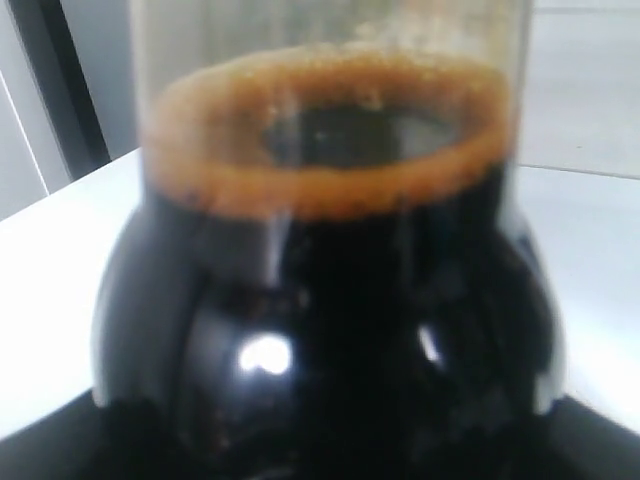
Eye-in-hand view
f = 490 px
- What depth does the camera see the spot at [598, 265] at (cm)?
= 38.6
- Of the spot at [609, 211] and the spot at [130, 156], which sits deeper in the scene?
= spot at [130, 156]
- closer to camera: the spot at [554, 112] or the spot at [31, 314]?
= spot at [31, 314]
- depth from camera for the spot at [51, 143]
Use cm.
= 87.4
